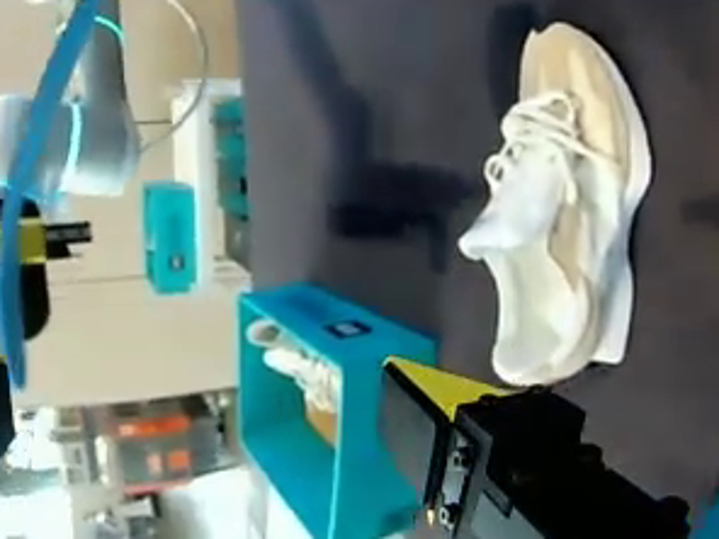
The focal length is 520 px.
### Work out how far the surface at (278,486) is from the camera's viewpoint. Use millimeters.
I'd estimate 786 mm.

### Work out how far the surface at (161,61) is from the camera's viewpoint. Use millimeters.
I'd estimate 2012 mm.

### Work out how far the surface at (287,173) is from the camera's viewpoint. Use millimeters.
I'd estimate 952 mm.

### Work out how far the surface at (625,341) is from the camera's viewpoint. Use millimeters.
I'd estimate 405 mm.

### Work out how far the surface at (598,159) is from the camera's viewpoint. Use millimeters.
I'd estimate 352 mm.

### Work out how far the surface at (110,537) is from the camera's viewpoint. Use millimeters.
I'd estimate 6470 mm.

